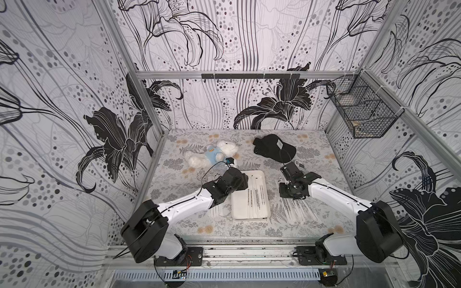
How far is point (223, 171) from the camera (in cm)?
103.4
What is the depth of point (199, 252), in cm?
76.2
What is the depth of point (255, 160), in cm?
108.9
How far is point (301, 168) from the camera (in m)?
1.006
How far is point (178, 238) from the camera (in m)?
0.671
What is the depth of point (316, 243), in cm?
68.2
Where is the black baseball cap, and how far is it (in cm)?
(271, 146), 107.4 cm
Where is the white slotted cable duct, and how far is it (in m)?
(289, 275), 0.712 m
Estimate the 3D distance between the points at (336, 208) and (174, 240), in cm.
54.8
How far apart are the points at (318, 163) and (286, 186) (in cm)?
40.8
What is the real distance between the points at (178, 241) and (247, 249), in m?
0.318
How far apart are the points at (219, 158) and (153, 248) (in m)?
0.543
